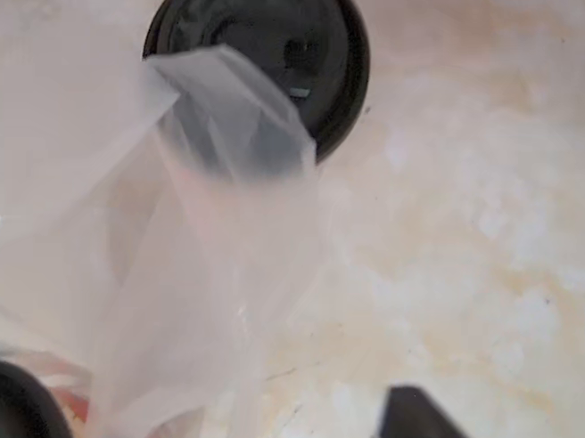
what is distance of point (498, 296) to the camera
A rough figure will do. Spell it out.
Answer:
thirty-nine centimetres
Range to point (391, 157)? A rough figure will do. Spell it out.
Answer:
forty centimetres
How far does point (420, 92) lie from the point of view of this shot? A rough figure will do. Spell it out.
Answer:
forty centimetres
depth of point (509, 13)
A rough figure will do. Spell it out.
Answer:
forty-one centimetres
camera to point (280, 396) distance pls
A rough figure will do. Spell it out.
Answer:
thirty-eight centimetres
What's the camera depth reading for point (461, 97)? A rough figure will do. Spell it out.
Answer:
forty centimetres
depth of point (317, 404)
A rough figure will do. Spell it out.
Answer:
thirty-eight centimetres
